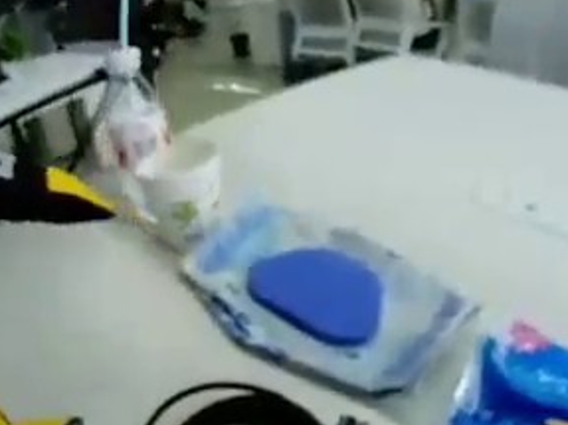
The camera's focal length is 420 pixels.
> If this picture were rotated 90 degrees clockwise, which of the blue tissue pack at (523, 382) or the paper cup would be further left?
the blue tissue pack
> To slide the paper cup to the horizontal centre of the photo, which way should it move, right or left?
right
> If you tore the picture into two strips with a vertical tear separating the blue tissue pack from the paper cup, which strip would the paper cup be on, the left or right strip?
left
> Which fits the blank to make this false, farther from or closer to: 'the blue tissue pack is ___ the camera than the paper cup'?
farther from
